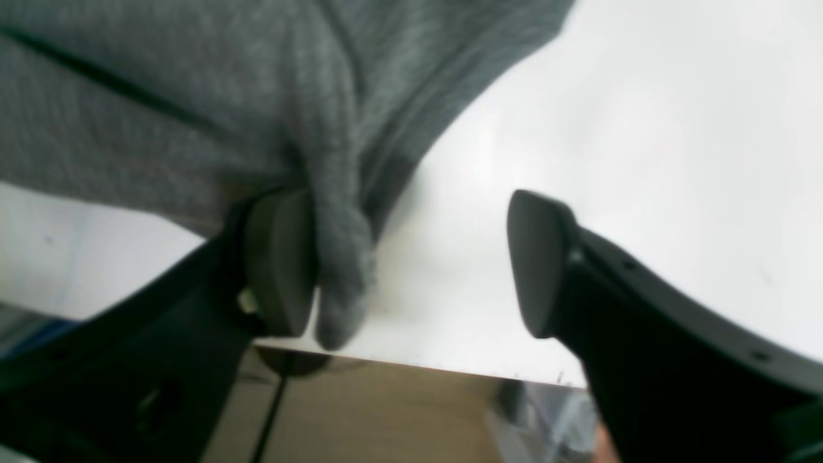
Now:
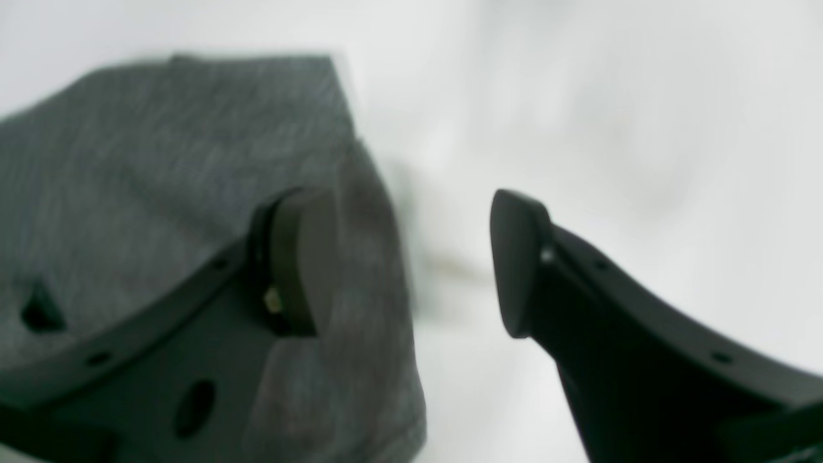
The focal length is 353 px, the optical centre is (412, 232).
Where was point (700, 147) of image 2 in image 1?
out of view
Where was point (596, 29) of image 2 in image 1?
out of view
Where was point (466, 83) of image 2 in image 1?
out of view
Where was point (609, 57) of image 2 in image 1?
out of view
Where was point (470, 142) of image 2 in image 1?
out of view
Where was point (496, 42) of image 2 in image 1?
out of view
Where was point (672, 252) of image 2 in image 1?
out of view
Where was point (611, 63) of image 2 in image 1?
out of view
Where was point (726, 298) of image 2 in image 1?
out of view
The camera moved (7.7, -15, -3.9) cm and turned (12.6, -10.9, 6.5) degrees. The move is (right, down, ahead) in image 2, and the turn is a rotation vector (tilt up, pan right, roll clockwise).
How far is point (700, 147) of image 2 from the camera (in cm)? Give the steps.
Match in image 1: out of view, so can't triangulate
Depth ≈ 19.0 cm
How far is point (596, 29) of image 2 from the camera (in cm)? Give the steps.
Match in image 1: out of view, so can't triangulate
Depth ≈ 19.2 cm
